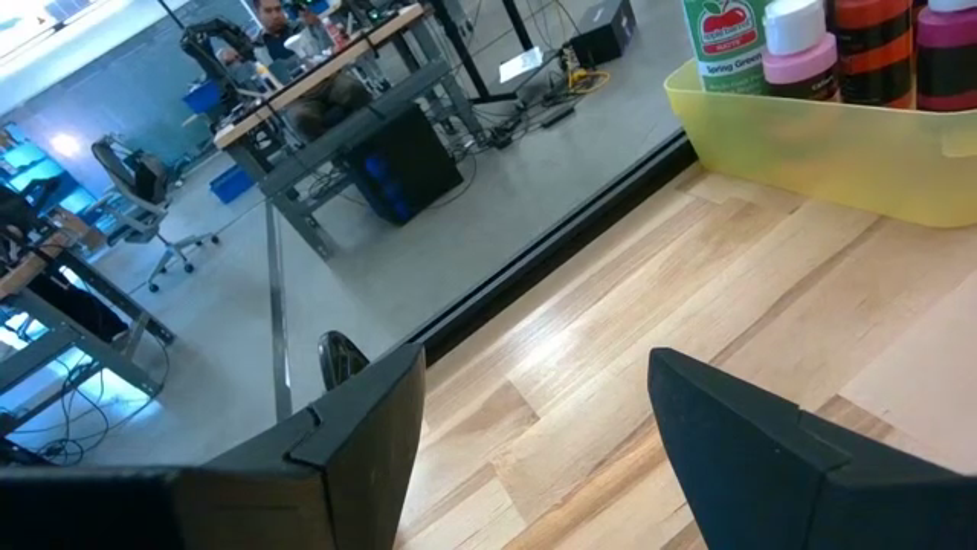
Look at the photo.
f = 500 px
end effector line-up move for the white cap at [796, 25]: Right by 14.1 cm, up by 9.2 cm.
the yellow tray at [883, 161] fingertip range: 21.6 cm.
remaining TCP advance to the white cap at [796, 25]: 17.8 cm.
